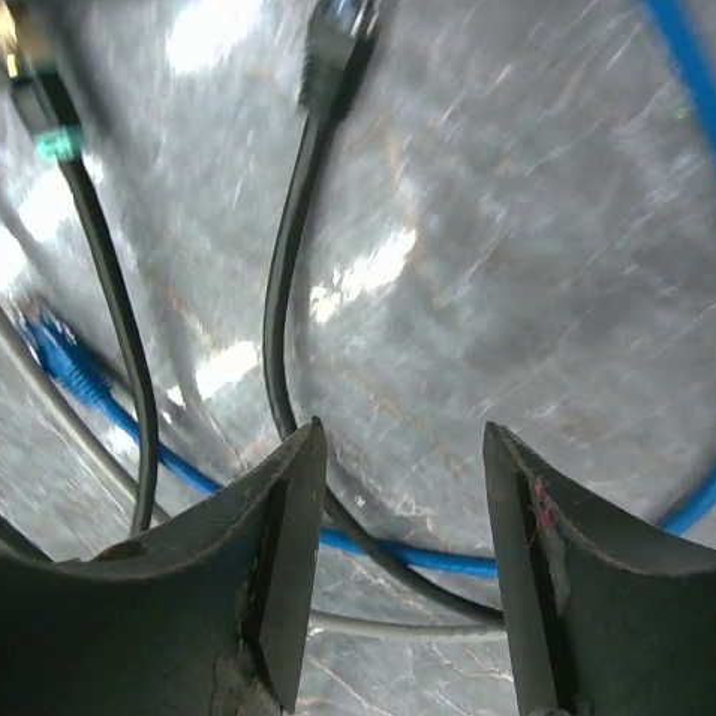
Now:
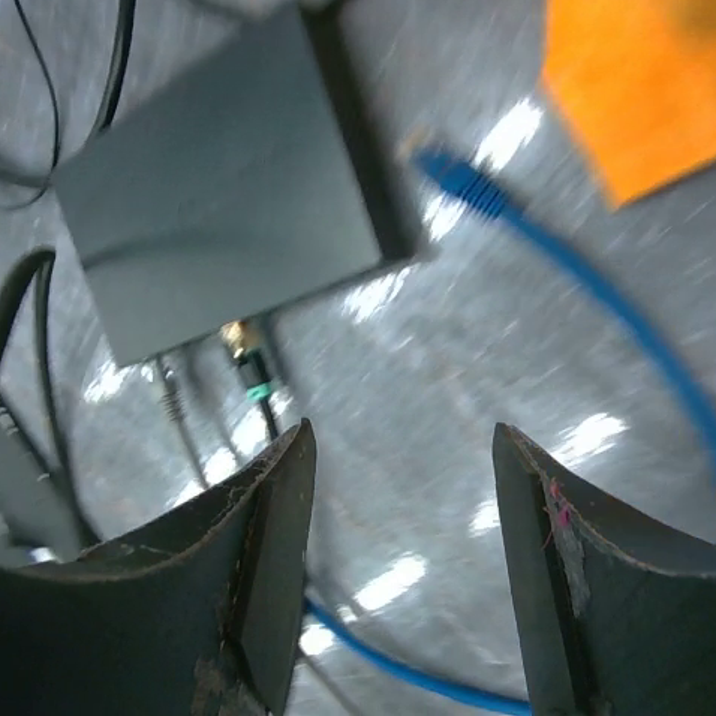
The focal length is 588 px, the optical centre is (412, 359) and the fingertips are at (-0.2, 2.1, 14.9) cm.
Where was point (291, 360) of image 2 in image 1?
[115, 94]
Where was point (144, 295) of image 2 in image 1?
out of view
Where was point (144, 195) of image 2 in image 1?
out of view
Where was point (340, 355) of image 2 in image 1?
[205, 93]
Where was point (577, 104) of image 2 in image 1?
out of view
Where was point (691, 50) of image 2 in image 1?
out of view
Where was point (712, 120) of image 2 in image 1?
out of view
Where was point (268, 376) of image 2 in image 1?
[74, 117]
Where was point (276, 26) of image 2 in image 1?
out of view
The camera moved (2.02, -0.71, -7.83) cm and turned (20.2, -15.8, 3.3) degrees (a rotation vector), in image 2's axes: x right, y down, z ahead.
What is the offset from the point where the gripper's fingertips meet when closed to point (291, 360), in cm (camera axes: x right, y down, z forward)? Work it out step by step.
In image 1: (115, 94)
Lens distortion: too large to triangulate
Depth by eye ≈ 26.6 cm
Right of the camera = (x - centre x) · depth / focal length = (291 - 412) · 26.6 / 588 = -5.5 cm
Down from the camera = (y - centre y) · depth / focal length = (360 - 359) · 26.6 / 588 = 0.0 cm
From the fingertips = (right, down, depth) - fingertips = (-5.5, 0.0, 26.6) - (-0.2, 2.1, 14.9) = (-5.3, -2.1, 11.7) cm
Between the fingers? no
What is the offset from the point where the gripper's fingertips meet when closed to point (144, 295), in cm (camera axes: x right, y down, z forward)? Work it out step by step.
In image 1: out of view, so can't triangulate
Depth by eye ≈ 26.4 cm
Right of the camera = (x - centre x) · depth / focal length = (144 - 412) · 26.4 / 588 = -12.0 cm
Down from the camera = (y - centre y) · depth / focal length = (295 - 359) · 26.4 / 588 = -2.9 cm
From the fingertips = (right, down, depth) - fingertips = (-12.0, -2.9, 26.4) - (-0.2, 2.1, 14.9) = (-11.8, -5.0, 11.5) cm
Between the fingers? no
